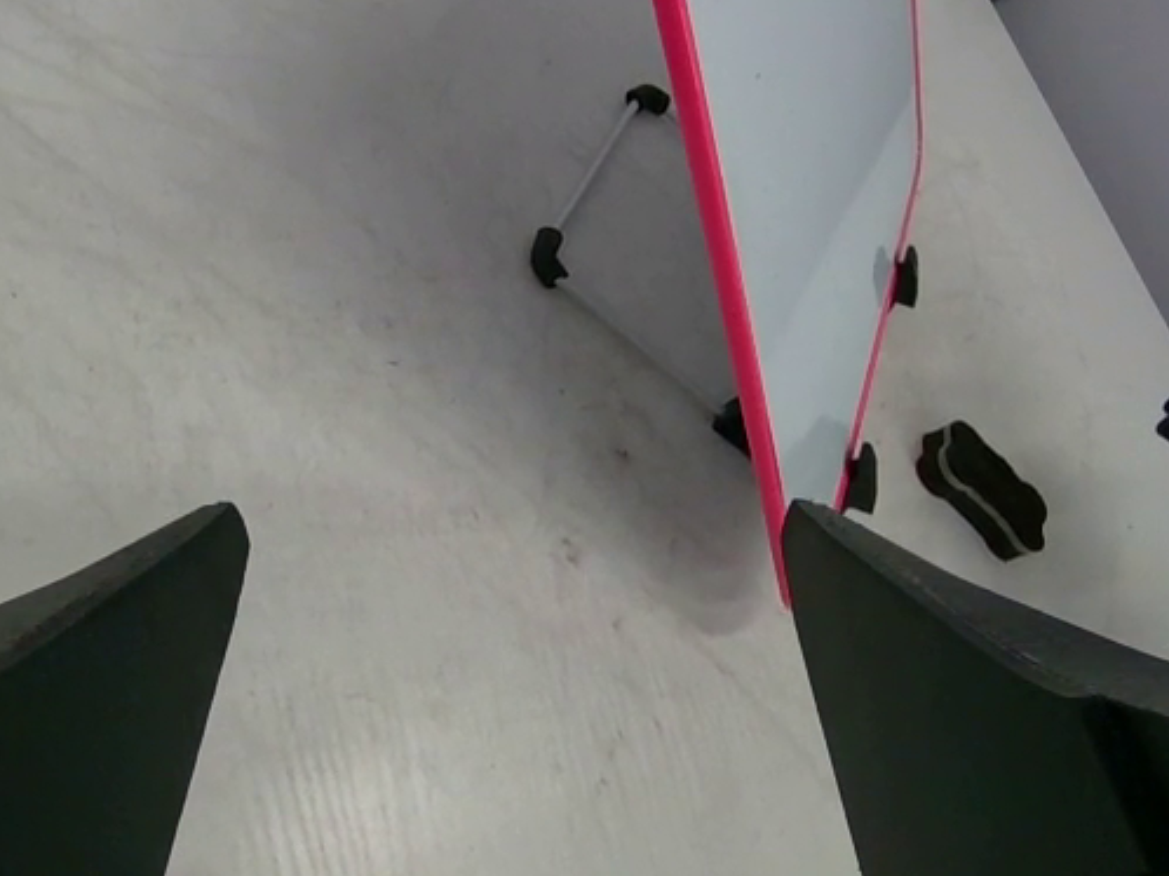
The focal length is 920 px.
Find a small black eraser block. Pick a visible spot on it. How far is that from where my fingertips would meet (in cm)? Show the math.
Where the fingertips would meet: pixel (512, 522), depth ≈ 14.9 cm
Small black eraser block: pixel (963, 470), depth ≈ 44.0 cm
Forward = object depth - fingertip depth = 44.0 - 14.9 = 29.1 cm
Right of the fingertips ≈ 21.3 cm
Down from the fingertips ≈ 0.9 cm
Straight-line distance = √(forward² + right² + down²) = √(29.1² + 21.3² + 0.9²) = 36.1 cm
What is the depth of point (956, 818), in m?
0.09
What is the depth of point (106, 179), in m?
0.28
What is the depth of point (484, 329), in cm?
33.9
